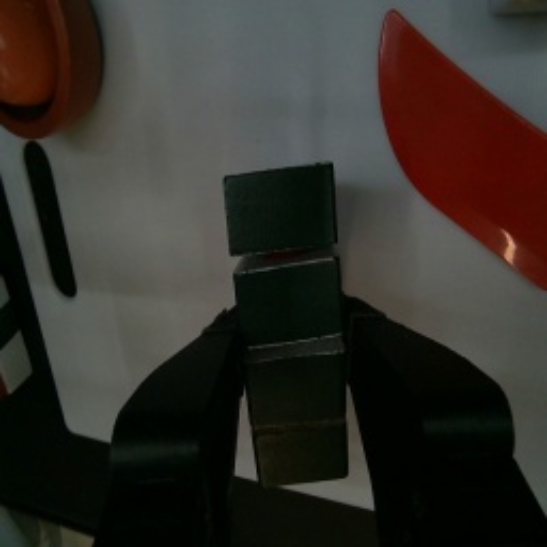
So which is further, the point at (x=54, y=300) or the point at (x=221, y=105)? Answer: The point at (x=54, y=300)
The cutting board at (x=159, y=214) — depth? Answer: 8.4 inches
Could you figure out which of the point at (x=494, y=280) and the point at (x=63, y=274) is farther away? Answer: The point at (x=63, y=274)
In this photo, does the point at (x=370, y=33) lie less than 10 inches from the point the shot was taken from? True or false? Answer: True
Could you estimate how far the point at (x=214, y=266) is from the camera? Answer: 8.3 inches
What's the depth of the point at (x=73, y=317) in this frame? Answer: 10.2 inches
